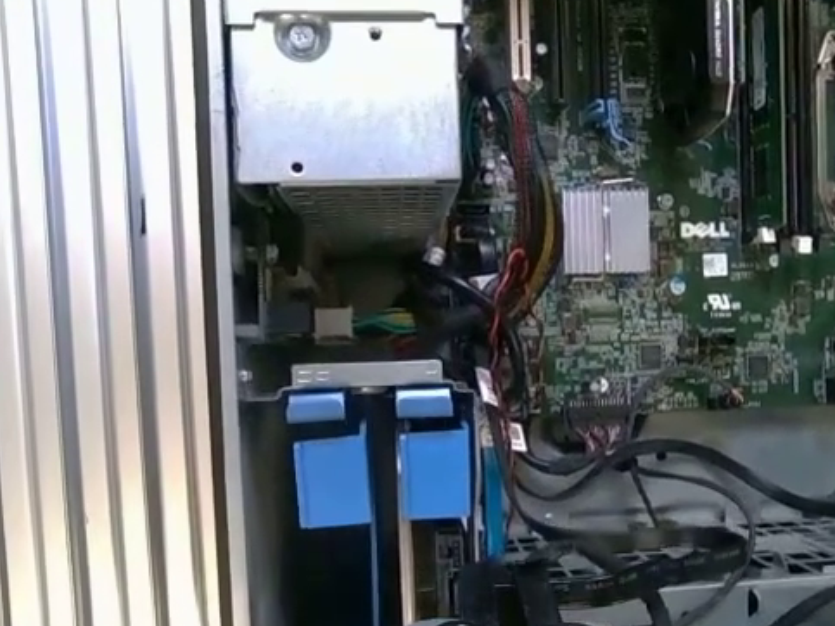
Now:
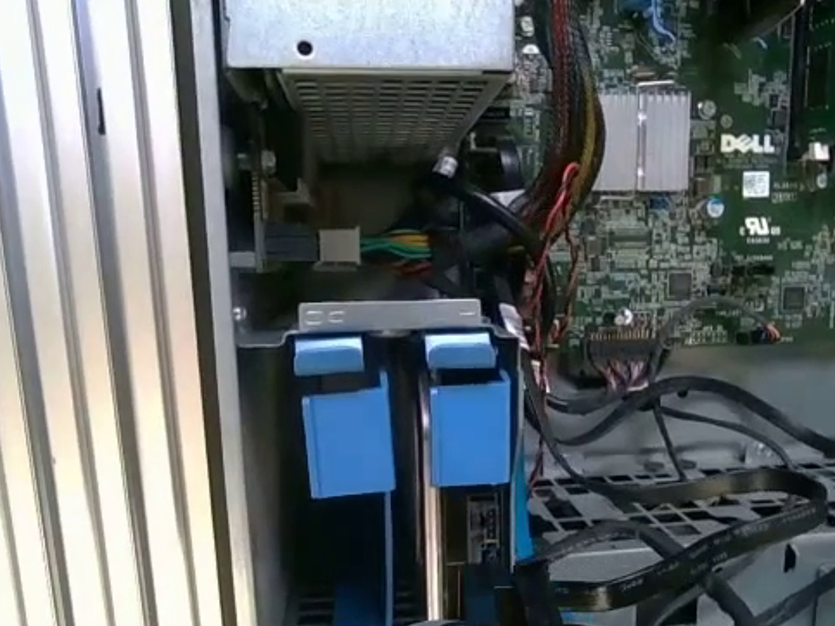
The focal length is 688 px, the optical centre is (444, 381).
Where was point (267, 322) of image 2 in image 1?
[267, 381]
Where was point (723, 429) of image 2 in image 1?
[698, 487]
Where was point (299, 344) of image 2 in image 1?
[292, 398]
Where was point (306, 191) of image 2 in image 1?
[309, 277]
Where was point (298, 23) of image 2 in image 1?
[292, 149]
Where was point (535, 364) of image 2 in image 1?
[514, 426]
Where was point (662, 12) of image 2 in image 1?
[621, 123]
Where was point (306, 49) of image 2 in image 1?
[298, 168]
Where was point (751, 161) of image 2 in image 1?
[709, 245]
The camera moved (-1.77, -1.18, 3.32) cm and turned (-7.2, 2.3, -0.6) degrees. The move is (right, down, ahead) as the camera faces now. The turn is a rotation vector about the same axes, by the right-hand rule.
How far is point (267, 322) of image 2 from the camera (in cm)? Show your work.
Same point in image 1: (267, 381)
Lens distortion: small
Without the rotation = (267, 381) rotated by (7.2, -2.3, 0.6) degrees = (236, 292)
Parallax in x = 236 - 267 = -31 px
Pixels from centre = 236 - 444 = -208 px
Depth = (focal length * move right - pixels from centre * move ahead) / parallax = (688 * (-1.77) - (-208) * 3.32) / (-31) = (-1217.76 - (-690.56)) / (-31) = -527.2 / (-31) = 17.0 cm
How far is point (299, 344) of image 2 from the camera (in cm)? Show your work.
Same point in image 1: (292, 398)
Lens distortion: small
Without the rotation = (292, 398) rotated by (7.2, -2.3, 0.6) degrees = (262, 309)
Parallax in x = 262 - 299 = -37 px
Pixels from centre = 262 - 444 = -182 px
Depth = (focal length * move right - pixels from centre * move ahead) / parallax = (688 * (-1.77) - (-182) * 3.32) / (-37) = (-1217.76 - (-604.24)) / (-37) = -613.52 / (-37) = 16.6 cm
